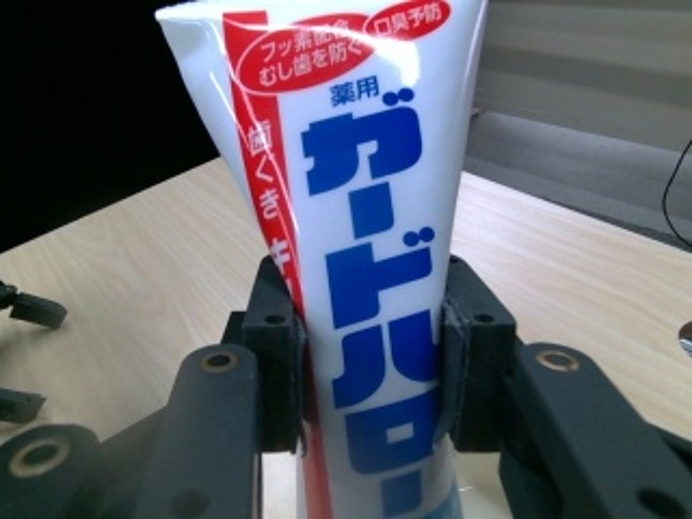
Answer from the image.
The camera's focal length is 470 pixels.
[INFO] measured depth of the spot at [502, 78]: 145.8 cm
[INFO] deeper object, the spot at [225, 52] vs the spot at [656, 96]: The spot at [656, 96]
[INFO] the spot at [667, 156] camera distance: 124.6 cm
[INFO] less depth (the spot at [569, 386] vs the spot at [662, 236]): The spot at [569, 386]
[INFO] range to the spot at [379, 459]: 9.1 cm
